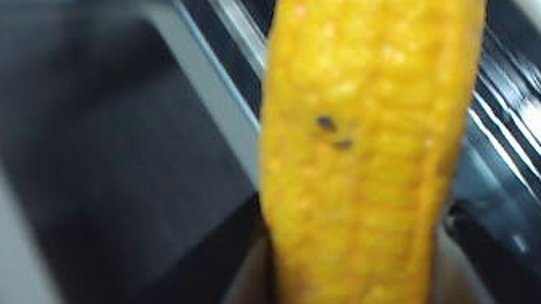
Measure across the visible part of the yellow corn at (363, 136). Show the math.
Physical span ≈ 3.0 cm
Edge pixels: (263, 125), (458, 147)
Apparent span = √((458 - 263)² + (147 - 125)²) = 196 px
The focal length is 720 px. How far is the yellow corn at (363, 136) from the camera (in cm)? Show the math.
Distance = focal length · physical span / apparent span = 720 · 3.0 / 196 = 11.0 cm
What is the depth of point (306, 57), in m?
0.105
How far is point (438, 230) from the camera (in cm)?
11.5
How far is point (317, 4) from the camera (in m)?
0.104
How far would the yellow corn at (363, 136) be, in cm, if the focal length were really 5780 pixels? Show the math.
Distance = focal length · physical span / apparent span = 5780 · 3.0 / 196 = 88.5 cm
